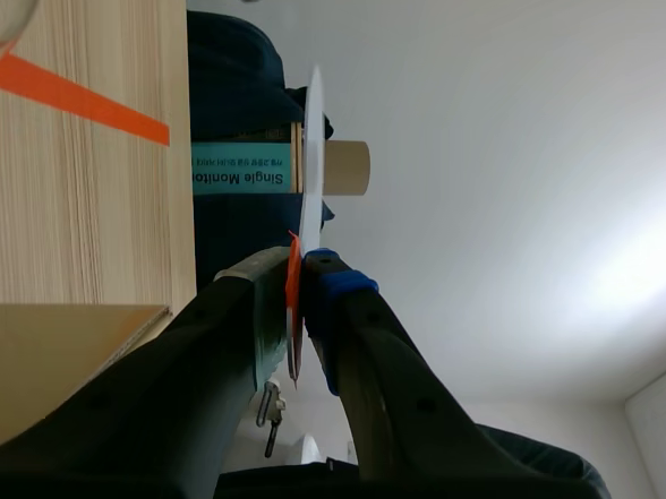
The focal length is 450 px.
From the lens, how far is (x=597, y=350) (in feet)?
5.76

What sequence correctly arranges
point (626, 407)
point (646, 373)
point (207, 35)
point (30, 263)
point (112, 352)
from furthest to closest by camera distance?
1. point (626, 407)
2. point (646, 373)
3. point (207, 35)
4. point (30, 263)
5. point (112, 352)

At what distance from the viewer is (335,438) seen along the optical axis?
2.31m

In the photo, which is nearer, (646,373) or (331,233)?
(331,233)

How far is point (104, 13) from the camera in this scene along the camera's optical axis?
313 millimetres

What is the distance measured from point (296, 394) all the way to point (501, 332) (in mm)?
1180

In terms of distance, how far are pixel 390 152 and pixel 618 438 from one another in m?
2.00

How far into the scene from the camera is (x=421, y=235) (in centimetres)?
130.3

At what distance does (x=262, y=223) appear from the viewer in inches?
22.02

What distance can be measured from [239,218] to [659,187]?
1.10 m

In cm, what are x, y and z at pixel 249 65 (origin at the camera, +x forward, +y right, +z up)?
(56.7, -10.7, 23.6)

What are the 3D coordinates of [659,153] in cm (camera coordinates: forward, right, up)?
(102.4, 77.6, 22.9)

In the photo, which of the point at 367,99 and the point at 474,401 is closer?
the point at 367,99

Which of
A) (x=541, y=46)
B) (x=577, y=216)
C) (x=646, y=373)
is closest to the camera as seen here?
(x=541, y=46)

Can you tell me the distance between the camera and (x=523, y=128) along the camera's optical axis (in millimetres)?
1001

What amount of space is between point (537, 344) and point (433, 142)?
3.650 feet

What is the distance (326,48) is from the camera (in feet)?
2.91

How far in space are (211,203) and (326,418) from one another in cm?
206.8

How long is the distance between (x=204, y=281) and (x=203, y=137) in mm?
183

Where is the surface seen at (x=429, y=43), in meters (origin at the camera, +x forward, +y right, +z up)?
(0.867, 0.191, 0.407)

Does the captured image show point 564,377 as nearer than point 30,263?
No

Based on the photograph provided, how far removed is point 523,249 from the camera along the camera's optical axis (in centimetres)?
131.9

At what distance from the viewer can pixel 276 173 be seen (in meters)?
0.58
